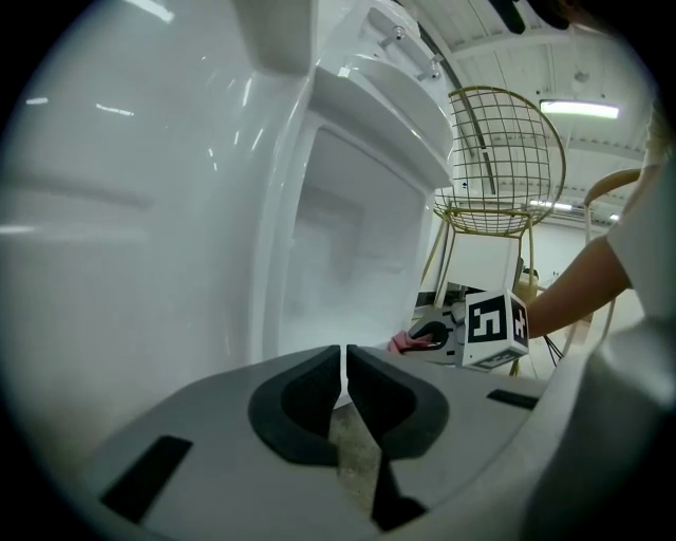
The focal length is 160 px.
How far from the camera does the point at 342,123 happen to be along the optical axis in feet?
0.496

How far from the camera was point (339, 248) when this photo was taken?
14.77 inches

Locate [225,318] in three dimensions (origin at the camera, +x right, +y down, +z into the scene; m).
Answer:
(-0.082, 0.036, 0.097)

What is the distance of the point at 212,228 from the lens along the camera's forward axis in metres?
0.082

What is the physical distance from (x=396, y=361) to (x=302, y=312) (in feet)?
0.967

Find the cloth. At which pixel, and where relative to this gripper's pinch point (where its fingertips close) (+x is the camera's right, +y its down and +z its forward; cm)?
(404, 341), offset (10.4, 7.6, 14.5)

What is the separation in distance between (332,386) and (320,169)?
0.296 meters

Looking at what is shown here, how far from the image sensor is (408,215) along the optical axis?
292mm

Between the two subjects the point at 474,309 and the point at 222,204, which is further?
the point at 474,309

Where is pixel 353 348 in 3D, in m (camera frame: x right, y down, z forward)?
(0.009, 0.052, 0.098)

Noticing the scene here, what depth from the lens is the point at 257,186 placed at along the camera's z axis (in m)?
0.093

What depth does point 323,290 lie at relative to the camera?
374mm

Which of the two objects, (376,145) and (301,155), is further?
(376,145)

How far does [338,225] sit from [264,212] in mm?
271

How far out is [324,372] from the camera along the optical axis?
8.2 centimetres

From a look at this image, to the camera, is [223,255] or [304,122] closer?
[223,255]

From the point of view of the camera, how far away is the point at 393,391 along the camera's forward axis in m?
0.061

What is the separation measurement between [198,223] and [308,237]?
0.262 meters
